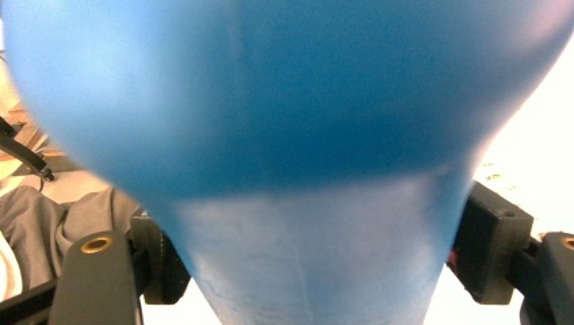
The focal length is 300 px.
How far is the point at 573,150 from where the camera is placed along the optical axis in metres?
0.202

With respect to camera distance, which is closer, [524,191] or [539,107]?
[524,191]

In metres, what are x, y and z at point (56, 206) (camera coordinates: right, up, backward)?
(-0.285, -0.055, -0.362)

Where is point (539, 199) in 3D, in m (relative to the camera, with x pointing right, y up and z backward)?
(0.156, -0.023, -0.180)

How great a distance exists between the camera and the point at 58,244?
0.328 metres

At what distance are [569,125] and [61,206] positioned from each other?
53.2 centimetres

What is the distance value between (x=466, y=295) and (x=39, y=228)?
16.25 inches

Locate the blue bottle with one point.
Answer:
(284, 136)

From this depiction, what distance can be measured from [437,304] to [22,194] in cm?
45.5

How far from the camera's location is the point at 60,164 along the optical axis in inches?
54.37

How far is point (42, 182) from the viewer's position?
1.311 m

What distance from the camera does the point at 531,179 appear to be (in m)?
0.191

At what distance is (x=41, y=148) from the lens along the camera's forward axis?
4.894 feet

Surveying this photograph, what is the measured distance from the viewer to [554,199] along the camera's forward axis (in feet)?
0.585

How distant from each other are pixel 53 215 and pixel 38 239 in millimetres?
32

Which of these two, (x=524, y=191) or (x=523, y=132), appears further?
(x=523, y=132)

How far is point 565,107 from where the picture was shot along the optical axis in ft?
0.764

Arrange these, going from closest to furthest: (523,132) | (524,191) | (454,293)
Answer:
(454,293), (524,191), (523,132)
